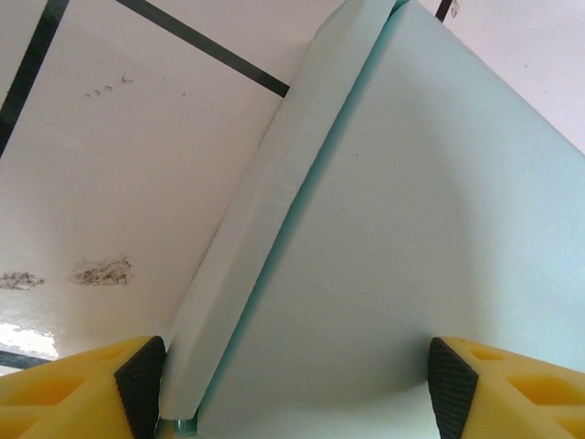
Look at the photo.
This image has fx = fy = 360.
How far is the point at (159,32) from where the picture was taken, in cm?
about 9.6cm
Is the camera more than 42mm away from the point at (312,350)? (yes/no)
yes
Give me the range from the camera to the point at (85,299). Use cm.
about 10.1cm
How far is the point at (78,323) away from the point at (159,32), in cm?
about 8.3cm
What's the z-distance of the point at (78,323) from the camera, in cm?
about 10.1cm
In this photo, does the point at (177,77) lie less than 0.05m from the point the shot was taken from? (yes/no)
no
